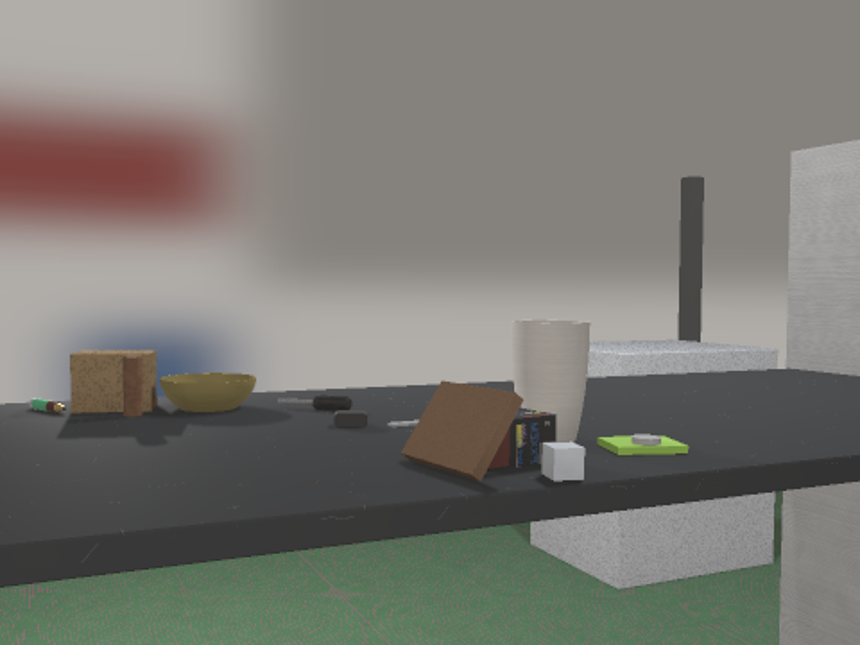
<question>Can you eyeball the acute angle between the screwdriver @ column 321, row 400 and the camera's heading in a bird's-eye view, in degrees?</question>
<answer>76°</answer>
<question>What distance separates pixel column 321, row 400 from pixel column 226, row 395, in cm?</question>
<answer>13.6cm</answer>
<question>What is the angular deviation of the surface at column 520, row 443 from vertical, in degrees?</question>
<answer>0°</answer>
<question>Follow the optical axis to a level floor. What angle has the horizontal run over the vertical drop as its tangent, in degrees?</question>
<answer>88°</answer>
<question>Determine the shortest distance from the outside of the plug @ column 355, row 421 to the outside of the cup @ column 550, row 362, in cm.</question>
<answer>19.7cm</answer>
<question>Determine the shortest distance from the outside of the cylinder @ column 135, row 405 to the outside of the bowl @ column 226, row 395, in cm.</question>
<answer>3.7cm</answer>
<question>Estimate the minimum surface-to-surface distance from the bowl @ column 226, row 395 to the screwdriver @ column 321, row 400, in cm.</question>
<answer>3.9cm</answer>
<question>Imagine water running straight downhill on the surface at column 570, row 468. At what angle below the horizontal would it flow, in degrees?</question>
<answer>90°</answer>
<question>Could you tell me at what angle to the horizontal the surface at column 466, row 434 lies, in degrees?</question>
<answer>55°</answer>
